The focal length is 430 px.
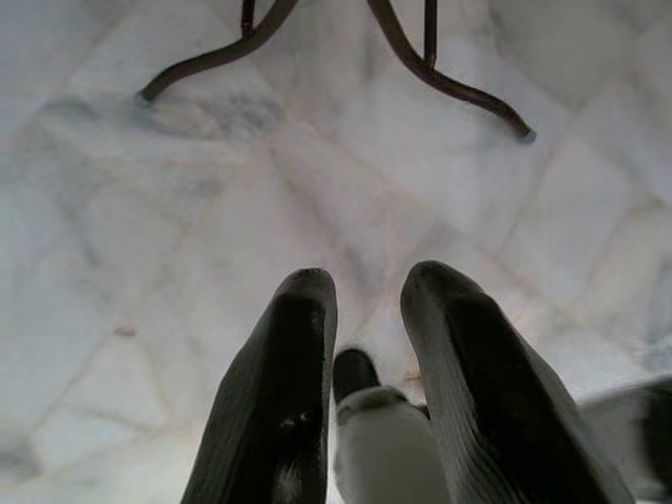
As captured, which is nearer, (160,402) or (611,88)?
(160,402)

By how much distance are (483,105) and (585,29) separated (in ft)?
1.354

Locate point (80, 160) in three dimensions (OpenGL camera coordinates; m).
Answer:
(-0.424, 0.150, -0.691)

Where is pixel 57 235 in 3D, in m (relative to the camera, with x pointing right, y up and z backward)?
(-0.447, 0.026, -0.669)

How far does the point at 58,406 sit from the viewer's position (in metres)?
0.638

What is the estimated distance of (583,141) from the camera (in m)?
0.789

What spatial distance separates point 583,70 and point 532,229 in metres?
0.374

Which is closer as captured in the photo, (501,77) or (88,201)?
(88,201)

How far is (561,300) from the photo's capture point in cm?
69.6

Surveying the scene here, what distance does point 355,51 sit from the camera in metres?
0.736

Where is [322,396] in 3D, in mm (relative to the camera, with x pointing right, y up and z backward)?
(-3, -24, -70)

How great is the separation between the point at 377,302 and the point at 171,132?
1.426ft

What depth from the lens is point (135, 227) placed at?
0.675 m

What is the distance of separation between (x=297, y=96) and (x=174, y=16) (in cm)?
27.7

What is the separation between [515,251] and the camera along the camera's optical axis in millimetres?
702

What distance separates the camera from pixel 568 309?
2.281 feet

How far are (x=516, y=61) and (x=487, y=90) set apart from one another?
0.104 meters

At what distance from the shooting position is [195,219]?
2.229 ft

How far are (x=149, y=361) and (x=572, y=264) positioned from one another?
0.696m

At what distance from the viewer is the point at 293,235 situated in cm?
68.4

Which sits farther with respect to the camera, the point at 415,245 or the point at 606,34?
the point at 606,34
